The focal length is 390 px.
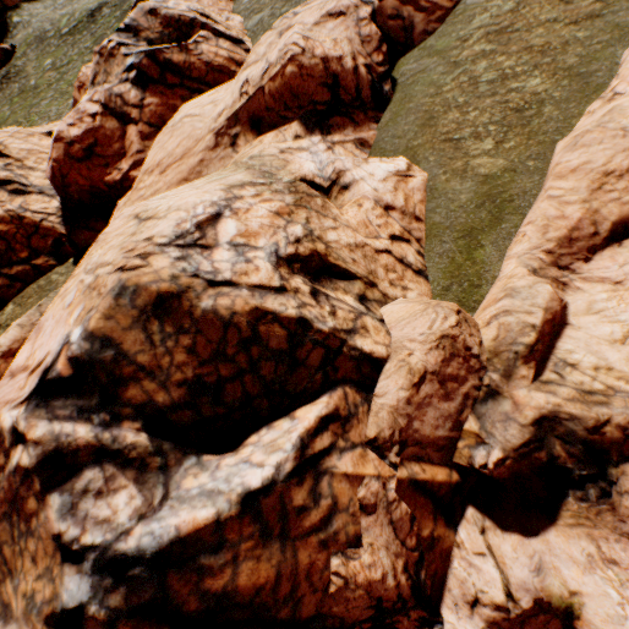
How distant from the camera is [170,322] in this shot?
7.52m

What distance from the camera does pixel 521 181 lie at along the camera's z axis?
39.4 ft

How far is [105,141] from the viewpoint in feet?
70.7

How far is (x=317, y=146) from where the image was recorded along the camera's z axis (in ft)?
48.4

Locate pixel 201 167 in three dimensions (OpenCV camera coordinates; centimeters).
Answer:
(-519, -675, 1732)

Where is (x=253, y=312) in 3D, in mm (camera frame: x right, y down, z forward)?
(-1213, -53, 7730)

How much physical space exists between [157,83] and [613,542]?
26.9m

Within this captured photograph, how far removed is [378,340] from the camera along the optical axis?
844 cm

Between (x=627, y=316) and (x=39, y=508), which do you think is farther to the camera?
(x=627, y=316)

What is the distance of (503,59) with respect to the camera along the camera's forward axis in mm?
14708

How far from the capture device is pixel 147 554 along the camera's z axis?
6065mm

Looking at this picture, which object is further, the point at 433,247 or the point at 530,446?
the point at 433,247

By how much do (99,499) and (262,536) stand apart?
2.82 m

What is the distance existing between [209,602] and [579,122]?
1527 centimetres

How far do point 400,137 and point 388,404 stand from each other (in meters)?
11.2

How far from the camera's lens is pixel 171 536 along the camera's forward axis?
20.4ft

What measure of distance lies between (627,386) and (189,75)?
2542 centimetres

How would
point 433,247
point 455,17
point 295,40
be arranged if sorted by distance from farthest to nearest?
point 455,17, point 295,40, point 433,247

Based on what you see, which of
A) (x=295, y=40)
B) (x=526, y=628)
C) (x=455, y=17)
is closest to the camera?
(x=526, y=628)

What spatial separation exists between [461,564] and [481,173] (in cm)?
1088

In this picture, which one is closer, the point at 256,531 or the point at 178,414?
the point at 256,531

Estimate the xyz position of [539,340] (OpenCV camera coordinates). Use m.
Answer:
(4.42, 0.50, 7.96)

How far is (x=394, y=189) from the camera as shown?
13084 mm
